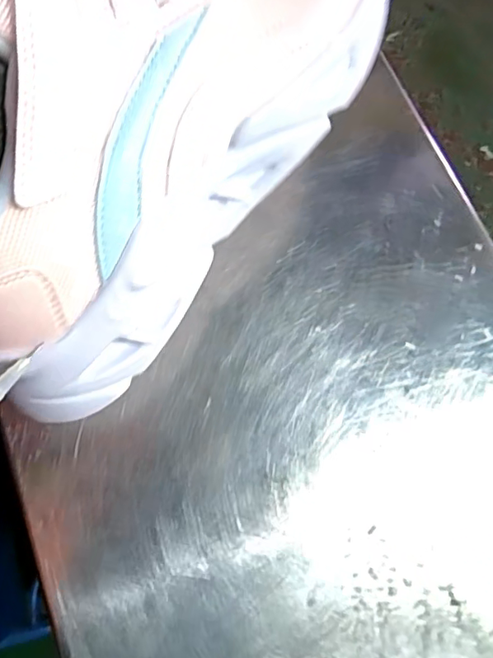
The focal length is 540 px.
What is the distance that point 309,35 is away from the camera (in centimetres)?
17.8

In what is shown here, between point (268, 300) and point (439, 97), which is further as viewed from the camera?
point (439, 97)

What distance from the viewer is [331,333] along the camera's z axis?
0.808 feet

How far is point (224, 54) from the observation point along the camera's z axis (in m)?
0.169

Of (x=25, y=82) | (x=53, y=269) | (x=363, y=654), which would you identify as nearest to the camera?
(x=25, y=82)

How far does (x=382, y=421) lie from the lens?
24.0cm

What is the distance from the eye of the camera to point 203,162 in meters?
0.178

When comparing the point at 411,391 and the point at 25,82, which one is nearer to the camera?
the point at 25,82

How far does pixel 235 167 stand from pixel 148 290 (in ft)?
0.171

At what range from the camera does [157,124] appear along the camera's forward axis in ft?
0.529

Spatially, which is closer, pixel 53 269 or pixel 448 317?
pixel 53 269

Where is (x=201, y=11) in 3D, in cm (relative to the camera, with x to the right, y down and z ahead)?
(-1.5, -10.1, 16.4)

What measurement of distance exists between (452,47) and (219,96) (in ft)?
0.704

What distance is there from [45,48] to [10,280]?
0.218ft

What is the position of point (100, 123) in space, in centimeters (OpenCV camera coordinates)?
(-4.4, -6.2, 15.3)

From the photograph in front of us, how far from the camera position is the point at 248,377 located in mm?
238

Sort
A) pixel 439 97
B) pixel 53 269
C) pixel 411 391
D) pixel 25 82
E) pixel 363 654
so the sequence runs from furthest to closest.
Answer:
1. pixel 439 97
2. pixel 411 391
3. pixel 363 654
4. pixel 53 269
5. pixel 25 82

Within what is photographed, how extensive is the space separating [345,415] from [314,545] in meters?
0.053

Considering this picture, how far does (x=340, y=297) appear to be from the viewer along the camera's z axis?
0.821ft

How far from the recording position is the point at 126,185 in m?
0.161

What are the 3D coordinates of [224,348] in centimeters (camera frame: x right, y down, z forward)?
(-1.1, 0.8, 23.9)

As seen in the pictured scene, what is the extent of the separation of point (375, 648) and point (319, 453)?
71 millimetres
